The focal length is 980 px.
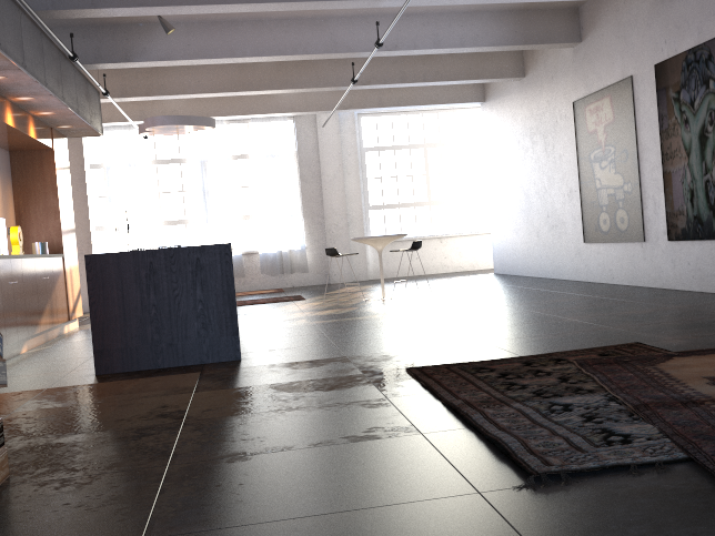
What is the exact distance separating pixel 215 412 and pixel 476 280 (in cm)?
1262

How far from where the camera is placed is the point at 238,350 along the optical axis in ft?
26.8

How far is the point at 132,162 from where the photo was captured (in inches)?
847

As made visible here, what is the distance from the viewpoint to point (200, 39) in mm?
13258

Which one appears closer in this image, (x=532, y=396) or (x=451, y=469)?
(x=451, y=469)

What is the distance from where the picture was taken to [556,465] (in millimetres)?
3471

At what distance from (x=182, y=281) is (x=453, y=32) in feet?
23.1

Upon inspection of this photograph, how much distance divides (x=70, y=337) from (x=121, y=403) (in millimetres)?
6458

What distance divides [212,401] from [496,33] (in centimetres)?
915

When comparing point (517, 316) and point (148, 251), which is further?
point (517, 316)

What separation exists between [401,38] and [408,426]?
9769mm

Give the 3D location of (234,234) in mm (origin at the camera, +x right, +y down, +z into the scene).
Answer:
(-2638, -724, 21640)

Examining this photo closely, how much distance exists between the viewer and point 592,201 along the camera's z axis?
1396 centimetres

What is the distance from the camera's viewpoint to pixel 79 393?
7.00 meters

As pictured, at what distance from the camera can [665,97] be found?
1123 cm

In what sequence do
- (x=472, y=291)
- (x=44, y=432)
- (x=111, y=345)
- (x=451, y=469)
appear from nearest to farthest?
(x=451, y=469) < (x=44, y=432) < (x=111, y=345) < (x=472, y=291)

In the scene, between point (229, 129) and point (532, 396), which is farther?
point (229, 129)

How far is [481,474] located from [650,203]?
9101 mm

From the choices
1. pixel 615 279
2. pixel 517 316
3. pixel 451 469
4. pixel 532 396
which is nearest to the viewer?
pixel 451 469

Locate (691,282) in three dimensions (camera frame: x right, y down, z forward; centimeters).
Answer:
(383, 17, 1100)

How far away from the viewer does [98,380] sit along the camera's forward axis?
7.69 meters

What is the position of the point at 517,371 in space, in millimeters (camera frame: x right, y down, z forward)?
(970, 625, 5888)

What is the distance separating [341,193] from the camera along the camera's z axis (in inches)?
862
